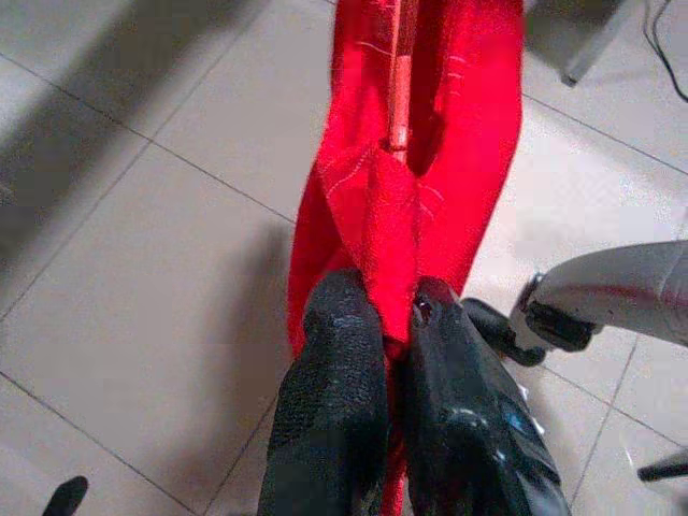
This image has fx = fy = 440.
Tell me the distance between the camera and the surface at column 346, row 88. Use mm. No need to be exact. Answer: approximately 137 mm
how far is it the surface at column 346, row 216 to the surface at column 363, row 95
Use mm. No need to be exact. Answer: approximately 52 mm
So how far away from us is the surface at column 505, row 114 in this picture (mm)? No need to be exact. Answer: approximately 143 mm
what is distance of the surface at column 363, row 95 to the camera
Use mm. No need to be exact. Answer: approximately 136 mm
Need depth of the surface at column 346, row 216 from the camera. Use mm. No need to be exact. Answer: approximately 105 mm
